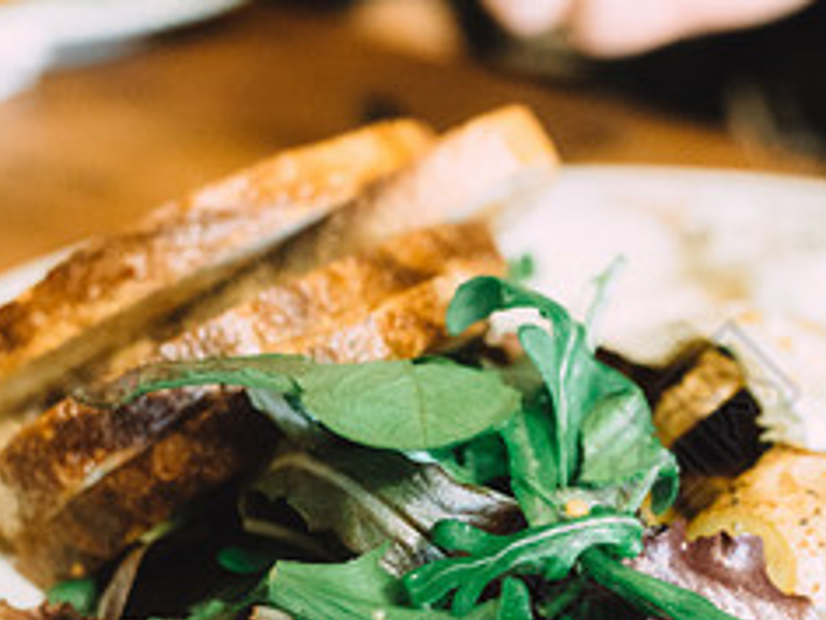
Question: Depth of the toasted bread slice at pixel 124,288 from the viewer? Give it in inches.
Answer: Roughly 11.9 in

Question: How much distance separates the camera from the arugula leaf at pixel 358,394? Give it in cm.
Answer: Roughly 26.0 cm

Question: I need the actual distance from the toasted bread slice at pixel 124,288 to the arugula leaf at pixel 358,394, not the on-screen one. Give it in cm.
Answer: Roughly 6.4 cm

